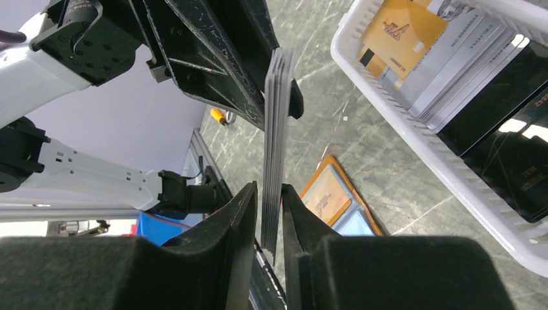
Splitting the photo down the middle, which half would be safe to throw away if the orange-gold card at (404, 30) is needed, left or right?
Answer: left
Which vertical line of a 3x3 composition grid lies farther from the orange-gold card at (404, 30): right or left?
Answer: left
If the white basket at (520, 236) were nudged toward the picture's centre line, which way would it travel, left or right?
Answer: left
